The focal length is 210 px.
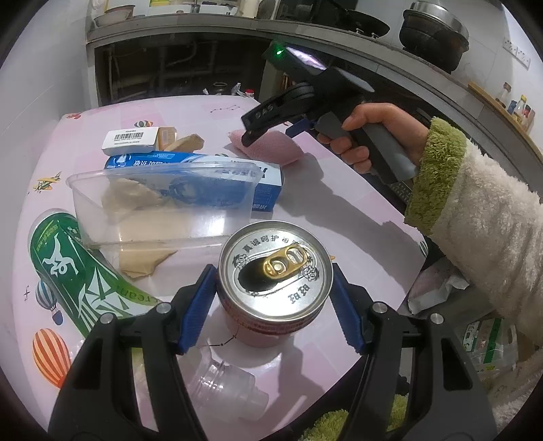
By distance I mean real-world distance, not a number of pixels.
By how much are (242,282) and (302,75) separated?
19.4cm

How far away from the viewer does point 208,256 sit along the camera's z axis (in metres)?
0.18

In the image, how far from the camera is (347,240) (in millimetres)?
234

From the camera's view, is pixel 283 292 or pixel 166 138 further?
pixel 166 138

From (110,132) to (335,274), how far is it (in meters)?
0.25

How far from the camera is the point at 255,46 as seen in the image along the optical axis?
0.99 metres

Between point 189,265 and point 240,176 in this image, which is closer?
point 189,265

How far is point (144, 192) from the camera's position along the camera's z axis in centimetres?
18.0

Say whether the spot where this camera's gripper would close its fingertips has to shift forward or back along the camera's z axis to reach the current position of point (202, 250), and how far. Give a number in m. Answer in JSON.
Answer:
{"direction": "forward", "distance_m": 0.056}

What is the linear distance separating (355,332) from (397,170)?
162mm

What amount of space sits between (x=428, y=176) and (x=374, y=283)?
0.13 meters

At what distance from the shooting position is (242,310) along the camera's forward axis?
0.08 meters

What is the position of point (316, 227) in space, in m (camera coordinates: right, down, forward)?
(0.051, 0.012, 0.237)

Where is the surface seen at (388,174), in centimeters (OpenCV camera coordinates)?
(11.2, -4.0, 17.8)

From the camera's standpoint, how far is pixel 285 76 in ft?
2.92

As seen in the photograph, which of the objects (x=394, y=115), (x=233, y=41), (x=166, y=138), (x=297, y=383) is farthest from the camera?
(x=233, y=41)

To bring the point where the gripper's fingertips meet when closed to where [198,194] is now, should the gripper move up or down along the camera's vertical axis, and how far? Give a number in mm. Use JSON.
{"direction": "up", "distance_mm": 57}

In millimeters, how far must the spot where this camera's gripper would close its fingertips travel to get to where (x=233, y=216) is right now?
105

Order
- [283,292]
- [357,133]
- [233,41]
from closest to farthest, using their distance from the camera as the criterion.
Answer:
[283,292]
[357,133]
[233,41]

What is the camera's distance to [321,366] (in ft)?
0.45

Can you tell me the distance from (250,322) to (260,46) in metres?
1.37

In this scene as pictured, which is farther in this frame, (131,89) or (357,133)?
(131,89)

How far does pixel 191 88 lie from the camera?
1.11 m

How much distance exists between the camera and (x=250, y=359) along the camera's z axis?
13.2 centimetres

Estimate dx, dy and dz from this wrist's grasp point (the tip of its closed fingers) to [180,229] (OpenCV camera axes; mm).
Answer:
(-92, -22, 63)

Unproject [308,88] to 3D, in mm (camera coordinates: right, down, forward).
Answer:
(34, -121, 170)

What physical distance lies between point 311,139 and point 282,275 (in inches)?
13.70
